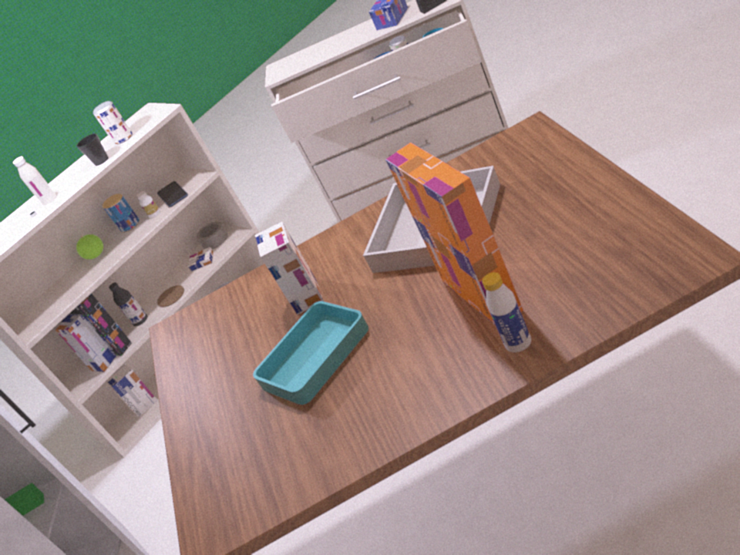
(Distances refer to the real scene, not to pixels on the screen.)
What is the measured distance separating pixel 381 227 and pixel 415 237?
0.08 metres

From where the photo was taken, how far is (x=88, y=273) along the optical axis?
8.550 feet

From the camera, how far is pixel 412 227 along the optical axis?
1.79 metres

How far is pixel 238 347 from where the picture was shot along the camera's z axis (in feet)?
5.64

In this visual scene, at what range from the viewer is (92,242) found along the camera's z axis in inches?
103.21

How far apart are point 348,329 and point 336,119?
105.5 centimetres

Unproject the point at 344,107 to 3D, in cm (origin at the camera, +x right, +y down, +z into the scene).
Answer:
(-7.7, -50.9, 247.2)

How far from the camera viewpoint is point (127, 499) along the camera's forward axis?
2.56 meters

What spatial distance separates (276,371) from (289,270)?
20.4 centimetres

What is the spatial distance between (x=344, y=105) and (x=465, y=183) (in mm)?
1255

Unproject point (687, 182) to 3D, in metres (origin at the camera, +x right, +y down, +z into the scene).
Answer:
(1.003, -0.301, 2.612)

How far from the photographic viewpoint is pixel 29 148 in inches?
160.08

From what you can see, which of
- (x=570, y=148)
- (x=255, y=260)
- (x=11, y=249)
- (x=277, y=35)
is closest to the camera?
(x=570, y=148)

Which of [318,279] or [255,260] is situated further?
[255,260]

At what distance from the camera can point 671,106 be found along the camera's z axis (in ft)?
9.68

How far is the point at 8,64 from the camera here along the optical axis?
3.93m

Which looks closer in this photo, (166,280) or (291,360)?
(291,360)
